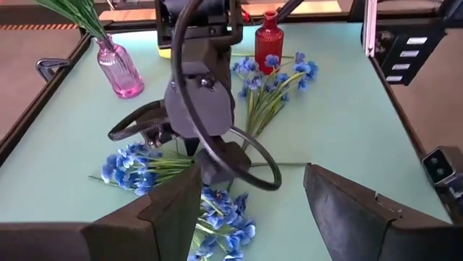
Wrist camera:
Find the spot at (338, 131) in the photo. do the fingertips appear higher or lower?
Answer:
lower
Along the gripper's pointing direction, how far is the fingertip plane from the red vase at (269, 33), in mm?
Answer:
approx. 410mm
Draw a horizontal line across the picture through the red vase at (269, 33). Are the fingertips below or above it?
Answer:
below
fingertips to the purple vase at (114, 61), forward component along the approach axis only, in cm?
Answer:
approx. 37.0cm
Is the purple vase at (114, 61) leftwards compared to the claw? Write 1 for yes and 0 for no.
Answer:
1
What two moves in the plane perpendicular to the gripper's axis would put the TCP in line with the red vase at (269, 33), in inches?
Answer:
right by 2.4in, up by 3.2in
